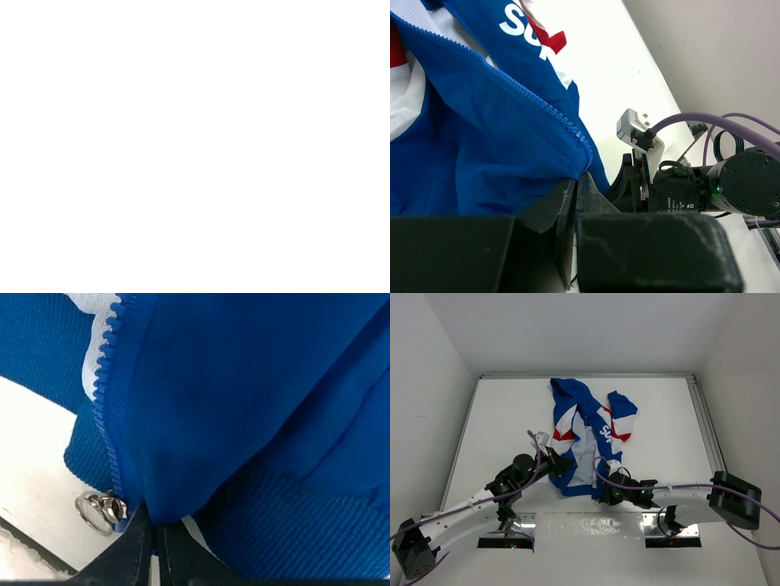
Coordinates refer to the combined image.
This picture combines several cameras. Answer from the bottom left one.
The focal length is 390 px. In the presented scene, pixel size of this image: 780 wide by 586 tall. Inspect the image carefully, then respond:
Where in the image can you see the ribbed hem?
(305, 520)

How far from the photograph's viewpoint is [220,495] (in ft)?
0.436

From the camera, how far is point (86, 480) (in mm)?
155

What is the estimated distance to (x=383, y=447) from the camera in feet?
0.370

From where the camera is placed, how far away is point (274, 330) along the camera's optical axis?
0.110 meters

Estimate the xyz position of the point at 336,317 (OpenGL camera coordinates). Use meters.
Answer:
(0.036, 0.031, -0.105)

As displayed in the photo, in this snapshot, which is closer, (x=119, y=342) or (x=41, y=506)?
(x=119, y=342)

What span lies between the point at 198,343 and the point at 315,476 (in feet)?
0.171

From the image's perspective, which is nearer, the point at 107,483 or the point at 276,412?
the point at 276,412

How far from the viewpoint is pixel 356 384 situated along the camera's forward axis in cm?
11.0

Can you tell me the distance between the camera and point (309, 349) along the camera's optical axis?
109 millimetres

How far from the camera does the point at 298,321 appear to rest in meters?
0.108

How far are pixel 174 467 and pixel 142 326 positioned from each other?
4.3cm

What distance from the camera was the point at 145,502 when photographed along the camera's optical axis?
137 millimetres

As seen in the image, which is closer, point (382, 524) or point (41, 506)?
point (382, 524)

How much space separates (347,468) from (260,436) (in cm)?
2.6

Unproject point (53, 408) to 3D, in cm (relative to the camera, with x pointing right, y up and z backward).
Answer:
(-5.8, 1.3, -15.6)

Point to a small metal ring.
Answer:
[98,508]

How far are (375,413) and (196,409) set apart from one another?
0.049m
